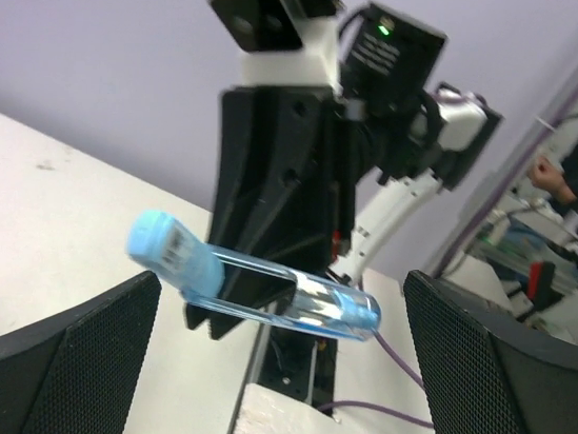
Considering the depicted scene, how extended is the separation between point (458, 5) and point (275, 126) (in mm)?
572

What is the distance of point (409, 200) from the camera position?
1.765 feet

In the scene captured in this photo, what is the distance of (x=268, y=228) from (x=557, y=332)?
2945 mm

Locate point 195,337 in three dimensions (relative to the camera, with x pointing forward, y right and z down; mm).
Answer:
(556, -128, 164)

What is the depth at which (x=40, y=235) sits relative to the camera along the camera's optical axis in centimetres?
58.9

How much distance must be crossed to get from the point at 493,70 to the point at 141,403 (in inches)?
27.93

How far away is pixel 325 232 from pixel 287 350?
40.3 centimetres

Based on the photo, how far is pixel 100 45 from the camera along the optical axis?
2.485 feet

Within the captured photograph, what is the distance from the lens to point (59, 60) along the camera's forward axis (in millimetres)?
781

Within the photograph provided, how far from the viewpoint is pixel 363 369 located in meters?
0.64

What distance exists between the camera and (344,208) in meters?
0.24

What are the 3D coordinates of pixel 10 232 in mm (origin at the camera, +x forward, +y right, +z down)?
(572, -386, 21)

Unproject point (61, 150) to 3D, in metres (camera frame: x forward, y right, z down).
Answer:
(0.785, -0.430, -0.126)

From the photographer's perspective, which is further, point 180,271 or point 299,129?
point 299,129

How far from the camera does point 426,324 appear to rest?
0.12 meters

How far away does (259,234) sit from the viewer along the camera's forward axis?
0.20 m

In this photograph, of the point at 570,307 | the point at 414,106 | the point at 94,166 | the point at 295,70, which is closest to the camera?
the point at 295,70

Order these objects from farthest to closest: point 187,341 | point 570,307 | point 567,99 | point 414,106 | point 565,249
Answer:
point 570,307 > point 565,249 > point 567,99 > point 187,341 > point 414,106

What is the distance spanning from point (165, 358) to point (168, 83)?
50.1 centimetres

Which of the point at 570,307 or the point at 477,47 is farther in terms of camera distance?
the point at 570,307

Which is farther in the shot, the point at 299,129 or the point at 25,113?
the point at 25,113

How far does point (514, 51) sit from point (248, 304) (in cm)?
67.5

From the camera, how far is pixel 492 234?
135.1 centimetres
